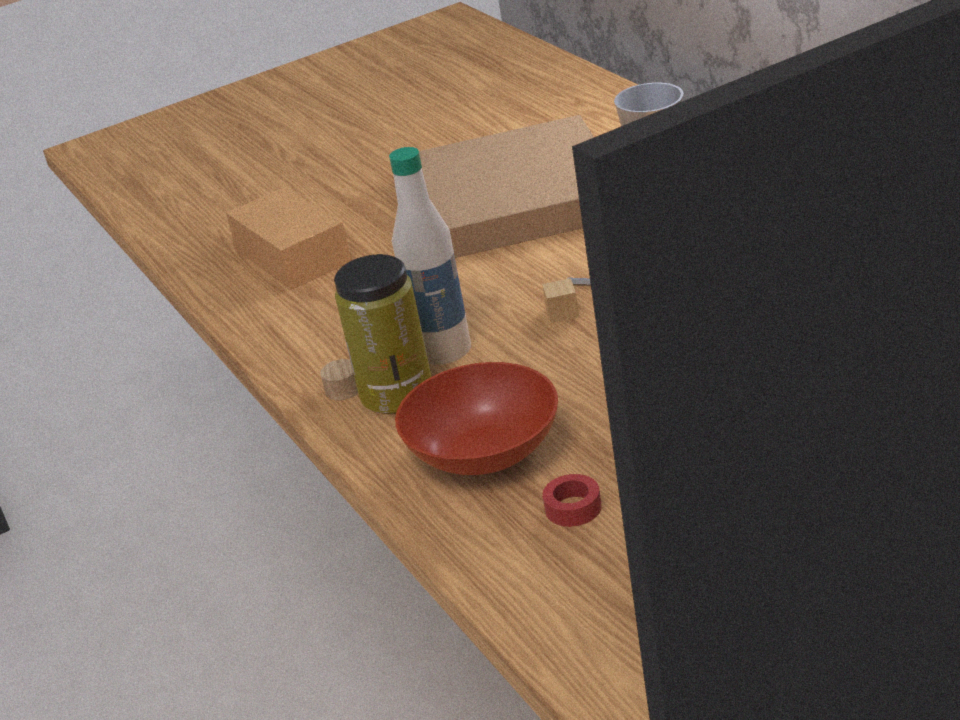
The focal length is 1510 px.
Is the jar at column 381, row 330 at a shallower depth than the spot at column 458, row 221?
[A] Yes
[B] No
A
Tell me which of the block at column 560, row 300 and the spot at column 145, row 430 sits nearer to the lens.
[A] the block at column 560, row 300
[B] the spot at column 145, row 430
A
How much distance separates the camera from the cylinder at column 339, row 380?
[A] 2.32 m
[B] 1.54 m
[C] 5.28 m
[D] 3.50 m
B
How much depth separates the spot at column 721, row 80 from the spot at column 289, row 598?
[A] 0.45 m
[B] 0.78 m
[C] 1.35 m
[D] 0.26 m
A
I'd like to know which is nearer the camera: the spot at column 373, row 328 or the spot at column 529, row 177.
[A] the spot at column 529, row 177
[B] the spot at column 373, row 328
B
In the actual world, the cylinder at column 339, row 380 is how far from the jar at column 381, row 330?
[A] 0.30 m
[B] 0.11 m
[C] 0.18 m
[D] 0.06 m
B
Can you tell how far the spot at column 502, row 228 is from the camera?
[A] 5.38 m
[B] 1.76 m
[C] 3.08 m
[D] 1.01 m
B
